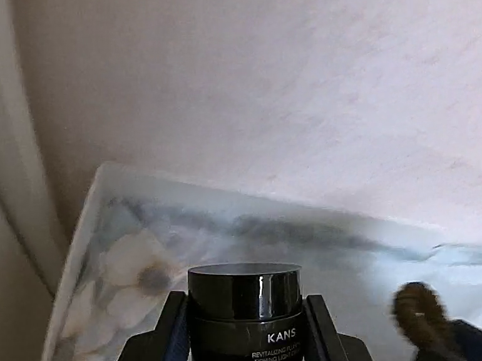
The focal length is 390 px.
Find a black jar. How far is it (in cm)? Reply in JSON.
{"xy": [245, 311], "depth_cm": 10.9}
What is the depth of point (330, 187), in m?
0.269
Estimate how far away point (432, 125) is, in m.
0.215
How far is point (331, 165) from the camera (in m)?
0.251
